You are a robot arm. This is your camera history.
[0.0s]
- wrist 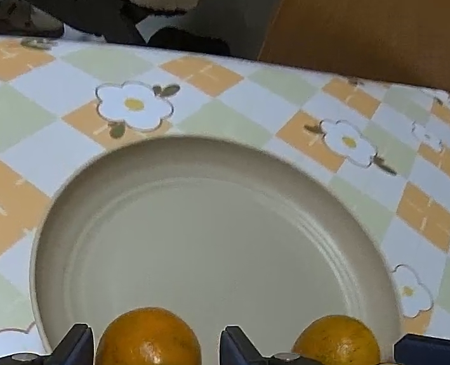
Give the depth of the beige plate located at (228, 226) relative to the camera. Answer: approximately 0.274 meters
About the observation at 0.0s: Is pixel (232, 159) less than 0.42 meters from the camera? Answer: yes
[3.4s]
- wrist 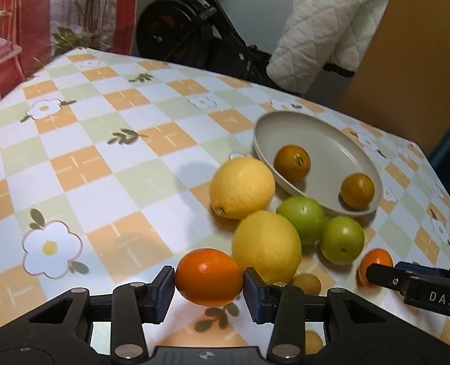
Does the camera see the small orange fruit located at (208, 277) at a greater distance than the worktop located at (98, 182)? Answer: no
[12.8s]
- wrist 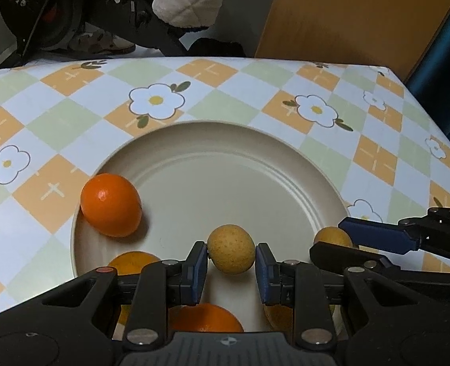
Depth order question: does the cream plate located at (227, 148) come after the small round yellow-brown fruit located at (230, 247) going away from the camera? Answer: yes
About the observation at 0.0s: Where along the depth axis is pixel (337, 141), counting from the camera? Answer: approximately 0.390 meters
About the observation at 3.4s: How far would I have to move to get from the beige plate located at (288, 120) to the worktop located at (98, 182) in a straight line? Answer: approximately 0.282 meters
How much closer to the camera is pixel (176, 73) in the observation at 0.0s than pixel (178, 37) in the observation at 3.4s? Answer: 0.763 meters
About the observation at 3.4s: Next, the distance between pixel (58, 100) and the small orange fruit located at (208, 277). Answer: approximately 0.351 meters
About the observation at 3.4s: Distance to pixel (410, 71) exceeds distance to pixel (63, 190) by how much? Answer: approximately 0.305 meters
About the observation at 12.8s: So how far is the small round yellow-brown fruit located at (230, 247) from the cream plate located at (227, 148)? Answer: approximately 0.112 meters
